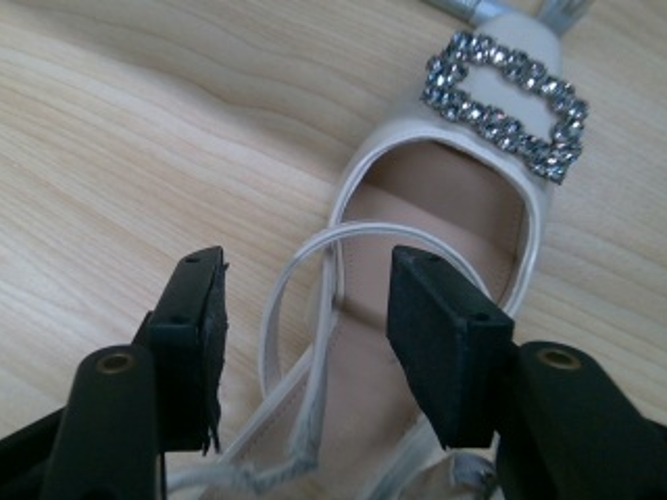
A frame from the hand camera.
**Depth to the rhinestone buckle, please. Roughly is fine.**
14 cm

**What's the real length of the rhinestone buckle, longest dimension? Roughly is fine.**
5 cm

